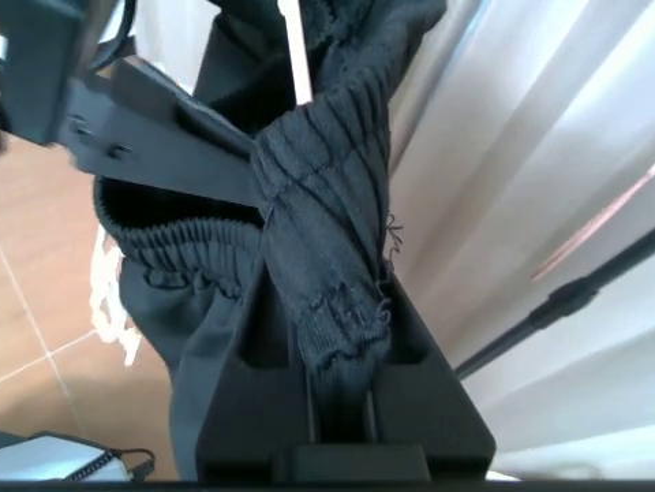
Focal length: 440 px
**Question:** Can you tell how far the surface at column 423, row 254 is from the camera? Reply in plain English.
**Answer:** 108.8 cm.

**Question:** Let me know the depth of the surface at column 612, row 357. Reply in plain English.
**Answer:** The depth is 82.0 cm.

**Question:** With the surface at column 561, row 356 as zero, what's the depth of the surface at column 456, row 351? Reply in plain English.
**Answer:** About 21.5 cm.

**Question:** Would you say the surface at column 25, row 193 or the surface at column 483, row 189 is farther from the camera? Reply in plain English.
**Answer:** Probably the surface at column 25, row 193.

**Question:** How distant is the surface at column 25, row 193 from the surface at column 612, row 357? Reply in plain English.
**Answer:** 161.0 cm or so.

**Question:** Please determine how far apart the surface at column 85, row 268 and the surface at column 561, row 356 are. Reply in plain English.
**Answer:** The distance is about 123.5 cm.

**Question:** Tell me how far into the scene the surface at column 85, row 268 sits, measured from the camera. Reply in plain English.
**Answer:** Around 123.8 cm.

